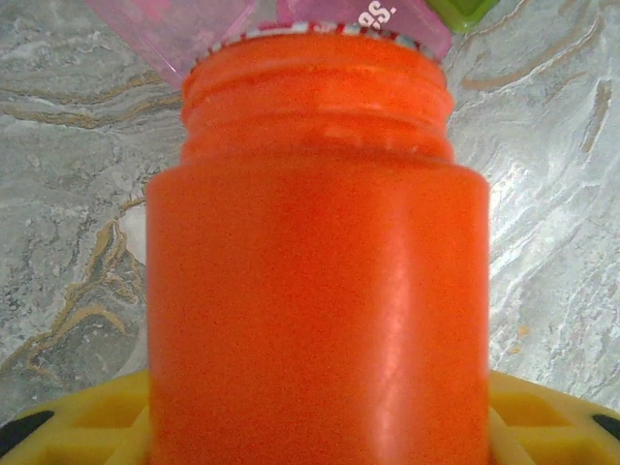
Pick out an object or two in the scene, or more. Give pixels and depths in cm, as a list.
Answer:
- orange bottle (315,291): 4.8 cm

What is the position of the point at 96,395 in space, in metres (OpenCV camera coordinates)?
(-0.039, 0.029, 0.068)

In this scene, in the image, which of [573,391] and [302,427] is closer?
[302,427]

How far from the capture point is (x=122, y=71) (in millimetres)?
106

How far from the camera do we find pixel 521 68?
0.122m

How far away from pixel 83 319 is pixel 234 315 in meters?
0.087

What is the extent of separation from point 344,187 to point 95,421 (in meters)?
0.059

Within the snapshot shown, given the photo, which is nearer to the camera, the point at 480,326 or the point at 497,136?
the point at 480,326

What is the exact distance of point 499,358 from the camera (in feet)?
0.439

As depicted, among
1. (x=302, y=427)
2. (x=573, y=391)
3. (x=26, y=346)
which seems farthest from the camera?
(x=573, y=391)

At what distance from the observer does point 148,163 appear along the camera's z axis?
0.110 meters

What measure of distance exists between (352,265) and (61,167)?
99mm

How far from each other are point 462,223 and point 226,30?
0.297 ft

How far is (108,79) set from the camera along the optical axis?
0.105 meters

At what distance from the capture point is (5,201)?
0.106 metres

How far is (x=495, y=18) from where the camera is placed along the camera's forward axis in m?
0.118

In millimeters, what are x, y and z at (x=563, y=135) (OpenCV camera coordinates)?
(84, -33, 126)

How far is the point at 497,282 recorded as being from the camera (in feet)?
0.426
